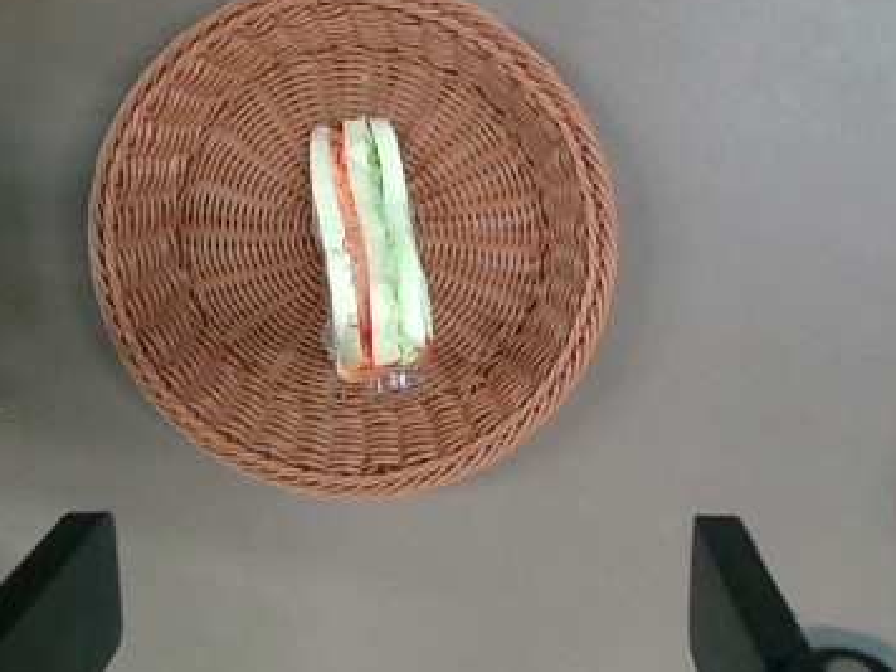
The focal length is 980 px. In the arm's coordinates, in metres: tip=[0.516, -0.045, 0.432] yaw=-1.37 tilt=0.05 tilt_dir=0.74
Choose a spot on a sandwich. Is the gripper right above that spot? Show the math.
Sandwich: pixel (381, 315)
Where the gripper would land: (479, 220)
Gap right in the picture ≈ -0.047 m
Gap up in the picture ≈ -0.036 m
Picture right, in the arm's axes = (cos(yaw), sin(yaw)) = (cos(-1.37), sin(-1.37)) = (0.199, -0.980)
Picture up, in the arm's axes = (-sin(yaw), cos(yaw)) = (0.980, 0.199)
Move = gap right · picture right + gap up · picture up = -0.047 · (0.199, -0.980) + (-0.036) · (0.980, 0.199) = (-0.045, 0.039) m
New position = tip + move = (0.516, -0.045) + (-0.045, 0.039) = (0.471, -0.006) m
Distance to move = √((-0.045)² + 0.039²) = 0.060 m
Lined up (within 0.02 m)? 0.060 ≥ 0.02, so no
